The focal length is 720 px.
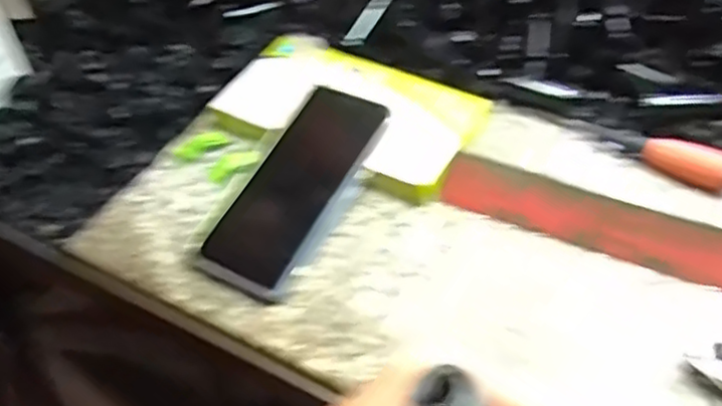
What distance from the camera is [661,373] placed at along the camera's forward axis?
387mm

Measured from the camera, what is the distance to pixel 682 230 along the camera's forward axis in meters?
0.42

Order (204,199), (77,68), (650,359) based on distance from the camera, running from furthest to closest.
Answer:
(77,68) > (204,199) > (650,359)

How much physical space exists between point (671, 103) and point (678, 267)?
5.75 inches

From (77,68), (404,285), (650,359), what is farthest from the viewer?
(77,68)

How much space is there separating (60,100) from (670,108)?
0.47m

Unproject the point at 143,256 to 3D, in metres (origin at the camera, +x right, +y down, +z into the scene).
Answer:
(-0.142, 0.035, 0.474)

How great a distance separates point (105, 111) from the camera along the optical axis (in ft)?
1.84

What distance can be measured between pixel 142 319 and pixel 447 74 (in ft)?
2.10

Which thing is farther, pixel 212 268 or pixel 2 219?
pixel 2 219

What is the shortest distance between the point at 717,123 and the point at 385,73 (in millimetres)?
238

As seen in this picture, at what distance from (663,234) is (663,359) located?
0.08 meters

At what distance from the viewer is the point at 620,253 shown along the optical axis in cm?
43.7

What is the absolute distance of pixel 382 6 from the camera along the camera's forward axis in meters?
0.57

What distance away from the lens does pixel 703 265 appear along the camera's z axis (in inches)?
16.55

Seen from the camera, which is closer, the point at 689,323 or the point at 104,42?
the point at 689,323

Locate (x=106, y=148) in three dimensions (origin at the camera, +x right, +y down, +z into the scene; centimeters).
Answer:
(-19.8, -4.3, 56.3)

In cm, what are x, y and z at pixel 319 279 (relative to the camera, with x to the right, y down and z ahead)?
(-2.6, 4.7, 44.3)

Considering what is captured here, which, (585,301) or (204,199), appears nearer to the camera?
(585,301)

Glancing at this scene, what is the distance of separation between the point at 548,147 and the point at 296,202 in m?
0.18

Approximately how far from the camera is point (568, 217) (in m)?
0.45

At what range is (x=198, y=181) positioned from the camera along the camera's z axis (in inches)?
20.43

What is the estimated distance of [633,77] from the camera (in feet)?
1.78
